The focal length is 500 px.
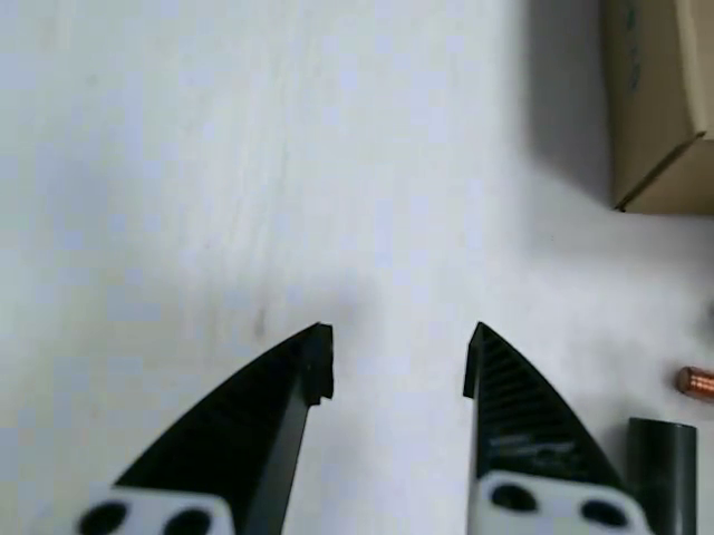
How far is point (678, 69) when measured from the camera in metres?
0.138

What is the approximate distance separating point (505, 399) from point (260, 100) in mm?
158

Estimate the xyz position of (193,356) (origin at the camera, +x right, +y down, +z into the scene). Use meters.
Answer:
(-0.057, 0.031, 0.178)

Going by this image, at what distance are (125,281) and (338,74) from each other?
11.8cm

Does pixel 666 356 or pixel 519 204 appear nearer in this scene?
pixel 666 356

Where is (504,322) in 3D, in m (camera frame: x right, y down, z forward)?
(0.051, 0.019, 0.172)

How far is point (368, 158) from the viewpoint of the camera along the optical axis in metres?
0.196

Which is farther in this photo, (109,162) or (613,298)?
(109,162)

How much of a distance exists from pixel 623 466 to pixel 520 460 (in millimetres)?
92

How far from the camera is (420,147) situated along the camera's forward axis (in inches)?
7.68

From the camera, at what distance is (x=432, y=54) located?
208 millimetres

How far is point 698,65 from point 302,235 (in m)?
0.131

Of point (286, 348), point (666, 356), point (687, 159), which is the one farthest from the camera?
point (666, 356)

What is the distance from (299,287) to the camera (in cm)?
18.2

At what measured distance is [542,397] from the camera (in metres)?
0.105

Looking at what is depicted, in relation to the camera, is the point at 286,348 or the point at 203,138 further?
the point at 203,138

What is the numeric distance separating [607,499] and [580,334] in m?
0.101

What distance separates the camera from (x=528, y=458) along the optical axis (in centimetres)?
8.6

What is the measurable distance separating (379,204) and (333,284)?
0.036m

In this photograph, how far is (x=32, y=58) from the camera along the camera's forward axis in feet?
0.743

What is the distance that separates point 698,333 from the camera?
16.5cm

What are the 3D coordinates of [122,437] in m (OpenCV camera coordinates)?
(-0.079, 0.057, 0.172)

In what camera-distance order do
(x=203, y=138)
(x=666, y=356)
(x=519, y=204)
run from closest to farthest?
(x=666, y=356) → (x=519, y=204) → (x=203, y=138)
